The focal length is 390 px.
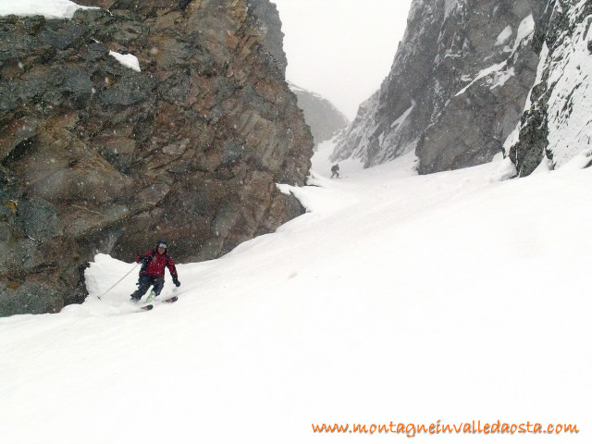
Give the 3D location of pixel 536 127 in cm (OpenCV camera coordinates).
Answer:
(751, -295, 1211)

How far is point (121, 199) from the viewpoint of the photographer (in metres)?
13.8

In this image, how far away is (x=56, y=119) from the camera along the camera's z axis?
1208 centimetres

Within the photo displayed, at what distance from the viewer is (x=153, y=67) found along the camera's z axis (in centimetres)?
1517

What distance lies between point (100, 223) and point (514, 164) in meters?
14.1

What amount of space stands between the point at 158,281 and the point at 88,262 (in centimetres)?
352

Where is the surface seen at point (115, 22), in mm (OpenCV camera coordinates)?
(-6693, -7378, 14383)

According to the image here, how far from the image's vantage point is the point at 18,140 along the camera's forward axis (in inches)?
433

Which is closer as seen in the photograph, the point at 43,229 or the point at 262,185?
the point at 43,229

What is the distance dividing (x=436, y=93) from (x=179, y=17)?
3053cm

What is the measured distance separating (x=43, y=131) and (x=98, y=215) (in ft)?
9.50

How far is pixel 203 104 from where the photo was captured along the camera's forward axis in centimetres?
1689

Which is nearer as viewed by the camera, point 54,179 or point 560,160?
point 560,160

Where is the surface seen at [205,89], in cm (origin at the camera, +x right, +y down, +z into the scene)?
(-395, -581, 1700)

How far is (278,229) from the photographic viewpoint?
1919cm

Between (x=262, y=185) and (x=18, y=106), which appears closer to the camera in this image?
(x=18, y=106)

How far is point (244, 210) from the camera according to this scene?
1834 cm

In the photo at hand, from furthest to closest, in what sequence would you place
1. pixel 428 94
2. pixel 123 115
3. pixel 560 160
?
pixel 428 94 → pixel 123 115 → pixel 560 160

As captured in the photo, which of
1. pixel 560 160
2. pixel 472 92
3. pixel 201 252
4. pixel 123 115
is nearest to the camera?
pixel 560 160

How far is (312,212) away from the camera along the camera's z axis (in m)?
20.2

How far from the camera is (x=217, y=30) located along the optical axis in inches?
687

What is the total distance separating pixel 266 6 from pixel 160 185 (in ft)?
91.3

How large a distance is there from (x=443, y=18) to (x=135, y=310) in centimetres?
4397
